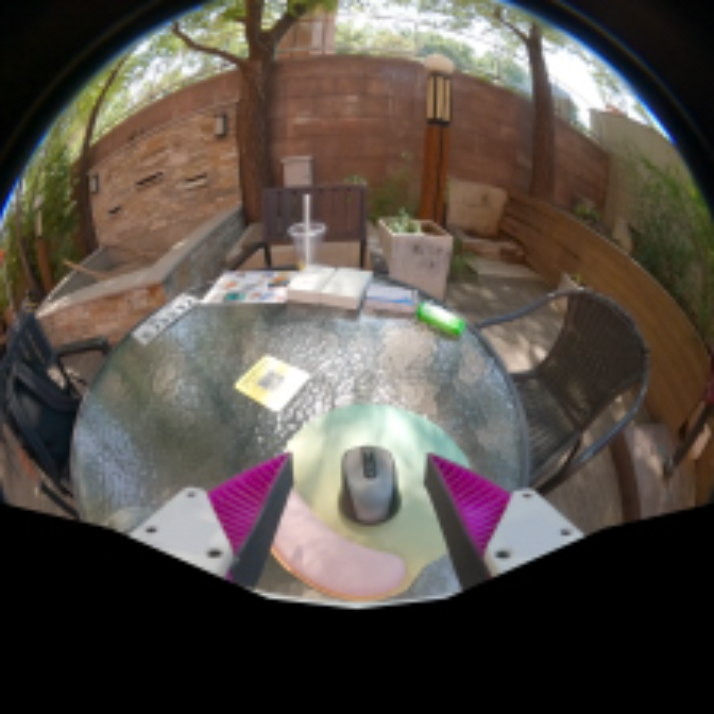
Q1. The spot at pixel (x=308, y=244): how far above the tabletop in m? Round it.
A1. It's 0.08 m up.

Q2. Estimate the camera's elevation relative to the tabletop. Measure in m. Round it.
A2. The camera is at 0.30 m.

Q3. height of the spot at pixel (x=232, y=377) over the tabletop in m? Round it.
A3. It's 0.00 m up.

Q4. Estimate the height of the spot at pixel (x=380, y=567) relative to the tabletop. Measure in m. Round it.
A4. Its height is 0.02 m.

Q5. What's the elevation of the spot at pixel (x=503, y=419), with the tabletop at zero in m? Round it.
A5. Its height is 0.00 m.

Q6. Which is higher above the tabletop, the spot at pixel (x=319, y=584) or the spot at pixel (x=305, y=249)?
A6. The spot at pixel (x=305, y=249) is higher.

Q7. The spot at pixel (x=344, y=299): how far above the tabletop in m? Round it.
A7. It's 0.02 m up.

